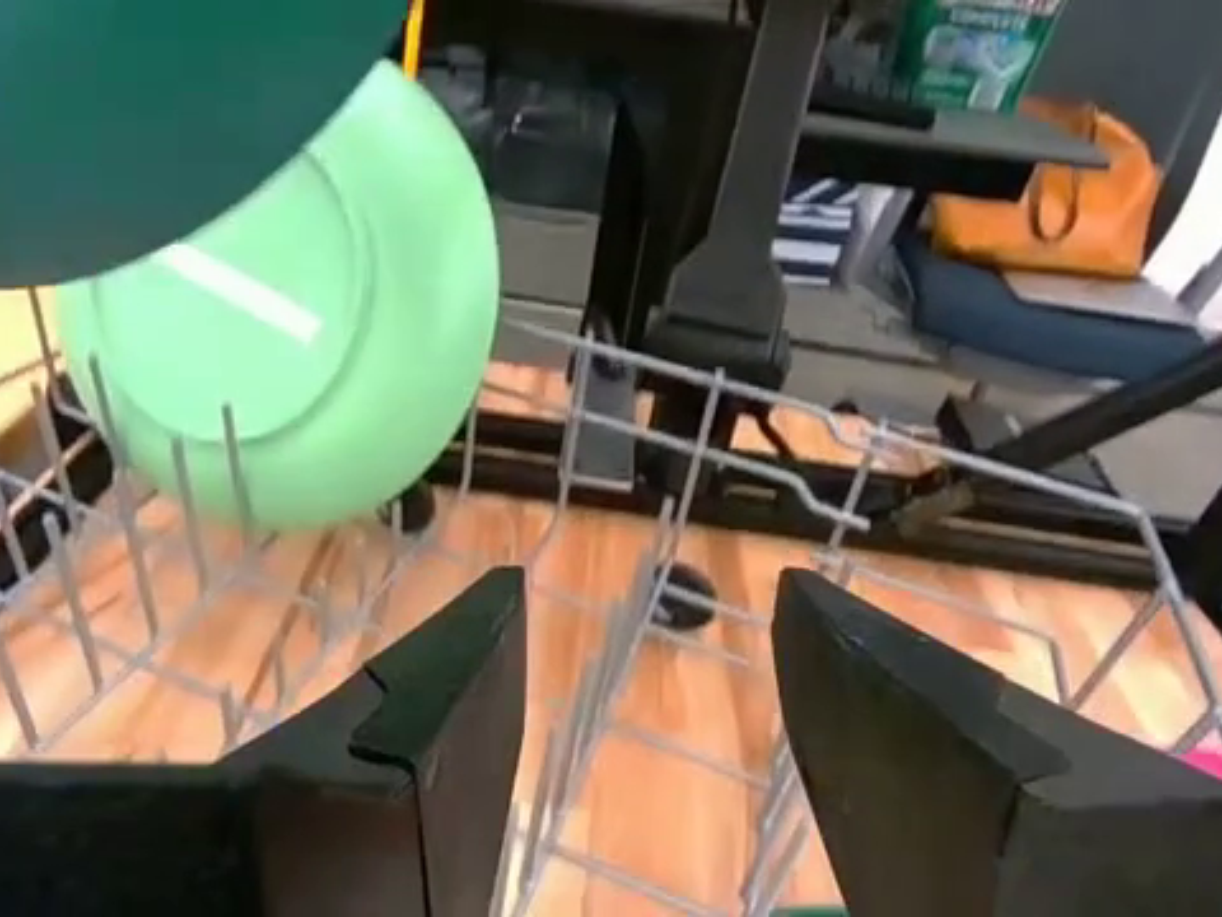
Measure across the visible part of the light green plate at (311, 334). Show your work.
Actual span ≈ 18.1 cm
Edges: (131, 459), (489, 207)
Apparent span = √((489 - 131)² + (459 - 207)²) = 438 px
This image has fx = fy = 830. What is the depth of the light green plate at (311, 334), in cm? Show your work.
Depth = focal length · actual span / apparent span = 830 · 18.1 / 438 = 34.3 cm
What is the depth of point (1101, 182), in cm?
133.9
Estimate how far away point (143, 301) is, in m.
0.33
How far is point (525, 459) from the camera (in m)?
0.57
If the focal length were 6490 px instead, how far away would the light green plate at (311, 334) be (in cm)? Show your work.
Depth = focal length · actual span / apparent span = 6490 · 18.1 / 438 = 268.2 cm
